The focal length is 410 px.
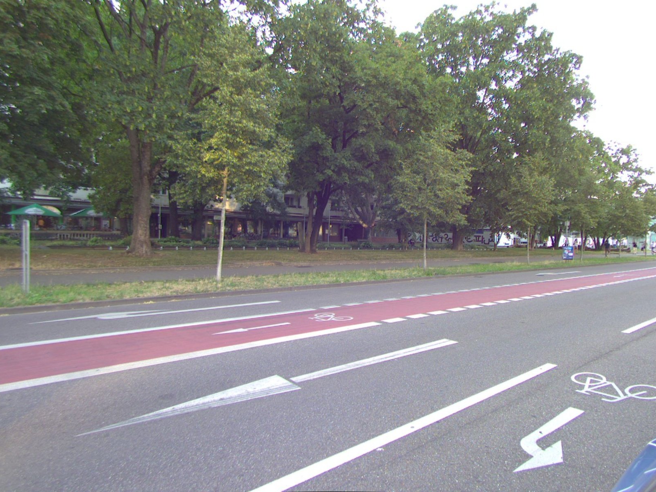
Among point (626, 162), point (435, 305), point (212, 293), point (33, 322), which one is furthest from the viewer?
point (626, 162)

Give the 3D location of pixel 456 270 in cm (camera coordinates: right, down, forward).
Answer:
(586, 106, 1838)

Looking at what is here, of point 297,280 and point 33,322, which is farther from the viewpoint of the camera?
point 297,280

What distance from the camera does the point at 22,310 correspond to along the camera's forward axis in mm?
8327

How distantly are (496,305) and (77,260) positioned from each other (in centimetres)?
1445

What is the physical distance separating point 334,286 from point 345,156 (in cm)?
619

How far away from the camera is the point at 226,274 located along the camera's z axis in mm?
14713

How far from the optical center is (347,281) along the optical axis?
13820mm

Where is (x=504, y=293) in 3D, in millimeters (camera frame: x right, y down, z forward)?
(5141, 1325, 11740)

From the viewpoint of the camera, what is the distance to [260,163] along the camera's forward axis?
1146cm

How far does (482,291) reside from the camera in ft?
40.0

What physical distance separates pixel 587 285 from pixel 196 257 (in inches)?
613

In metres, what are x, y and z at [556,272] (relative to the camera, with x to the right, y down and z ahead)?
(11.32, 1.28, 20.00)

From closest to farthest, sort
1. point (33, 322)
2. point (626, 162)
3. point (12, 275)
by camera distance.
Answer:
point (33, 322), point (12, 275), point (626, 162)

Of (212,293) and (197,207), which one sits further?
(197,207)

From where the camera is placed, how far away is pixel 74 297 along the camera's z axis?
9133 millimetres

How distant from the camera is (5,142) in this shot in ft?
36.8

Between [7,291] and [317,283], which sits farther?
[317,283]

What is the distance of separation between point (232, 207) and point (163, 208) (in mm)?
9214

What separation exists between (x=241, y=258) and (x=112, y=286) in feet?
27.3

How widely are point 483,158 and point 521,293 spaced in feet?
56.2

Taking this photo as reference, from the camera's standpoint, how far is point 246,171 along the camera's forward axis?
1163 cm

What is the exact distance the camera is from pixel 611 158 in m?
51.1
